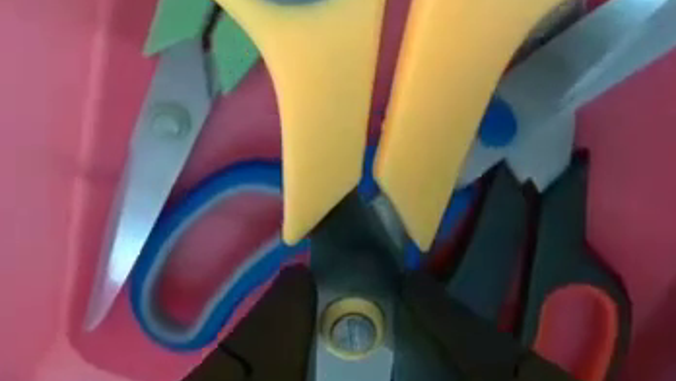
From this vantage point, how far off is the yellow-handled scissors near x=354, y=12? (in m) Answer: The z-distance from the camera to the yellow-handled scissors near x=354, y=12 is 0.078 metres.
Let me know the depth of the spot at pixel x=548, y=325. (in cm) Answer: The camera is separated from the spot at pixel x=548, y=325 by 18.8 centimetres.
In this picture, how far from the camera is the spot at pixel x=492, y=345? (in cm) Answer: Seen from the camera, the spot at pixel x=492, y=345 lies at a depth of 7.6 centimetres.
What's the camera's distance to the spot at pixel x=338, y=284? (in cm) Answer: The spot at pixel x=338, y=284 is at a depth of 9.0 centimetres.
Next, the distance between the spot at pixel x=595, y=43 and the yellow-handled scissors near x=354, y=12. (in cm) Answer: The spot at pixel x=595, y=43 and the yellow-handled scissors near x=354, y=12 sit about 8.7 centimetres from each other.
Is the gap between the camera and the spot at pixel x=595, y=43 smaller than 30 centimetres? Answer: yes
